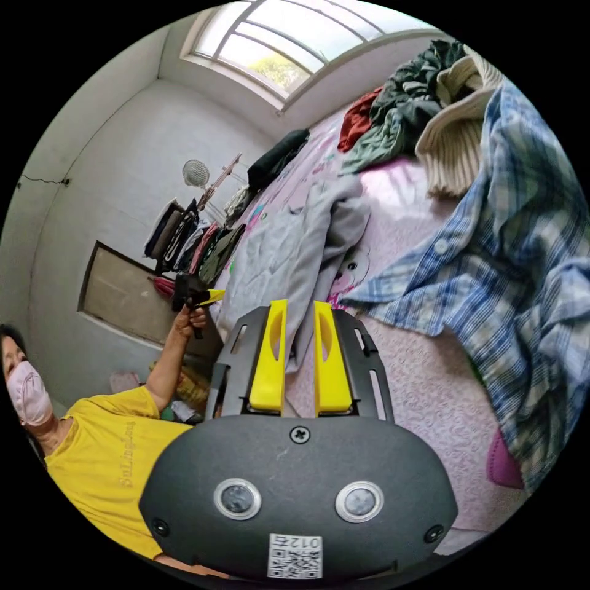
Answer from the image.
From the look of it, the surface at x=344, y=166 is 32.9cm from the camera.
The distance separating the surface at x=421, y=270 and the surface at x=150, y=290 is roughly 217.6cm.
In camera coordinates, the surface at x=238, y=193 has a depth of 116.9cm.
From the surface at x=277, y=456 to the surface at x=344, y=166 it is 48.1cm.
The depth offset of the surface at x=150, y=290 relative to the surface at x=277, y=456 is 144.5cm.
From the camera's viewpoint, the farther of the surface at x=359, y=203 and the surface at x=421, y=270 is the surface at x=359, y=203.
The surface at x=158, y=196 appears at a camera distance of 123.9cm.
